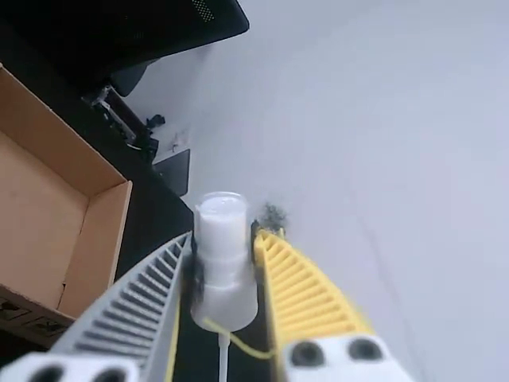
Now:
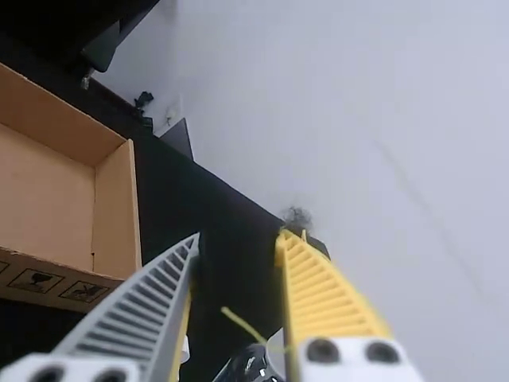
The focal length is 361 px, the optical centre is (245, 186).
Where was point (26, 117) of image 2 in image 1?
[40, 142]
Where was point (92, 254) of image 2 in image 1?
[64, 285]
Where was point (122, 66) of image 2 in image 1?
[144, 85]
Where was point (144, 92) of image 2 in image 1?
[157, 115]
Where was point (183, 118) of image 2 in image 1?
[188, 149]
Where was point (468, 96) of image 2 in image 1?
[457, 202]
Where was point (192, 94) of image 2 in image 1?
[203, 129]
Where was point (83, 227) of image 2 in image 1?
[63, 256]
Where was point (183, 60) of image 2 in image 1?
[202, 95]
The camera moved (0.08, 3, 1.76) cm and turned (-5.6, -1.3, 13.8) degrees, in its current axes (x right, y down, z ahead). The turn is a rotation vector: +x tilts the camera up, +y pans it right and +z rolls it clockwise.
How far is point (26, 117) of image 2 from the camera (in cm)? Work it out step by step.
Match in image 1: (40, 142)
Lens distortion: small
With the camera's turn undone = (40, 142) rotated by (5.6, 1.3, -13.8) degrees = (40, 156)
Shift in y = 156 − 117 = 39 px
Pixels from centre = 156 − 186 = -30 px
Depth = (focal length × move down − pixels from centre × move ahead) ÷ shift = (361 × 3 − (-30) × 1.76) ÷ 39 = (1083 − (-52.8)) ÷ 39 = 1135.8 ÷ 39 = 29.1 cm
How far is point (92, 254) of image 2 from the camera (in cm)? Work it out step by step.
Match in image 1: (64, 285)
Lens distortion: small
With the camera's turn undone = (64, 285) rotated by (5.6, 1.3, -13.8) degrees = (102, 285)
Shift in y = 285 − 254 = 31 px
Pixels from centre = 285 − 186 = 99 px
Depth = (focal length × move down − pixels from centre × move ahead) ÷ shift = (361 × 3 − 99 × 1.76) ÷ 31 = (1083 − 174.24) ÷ 31 = 908.76 ÷ 31 = 29.3 cm
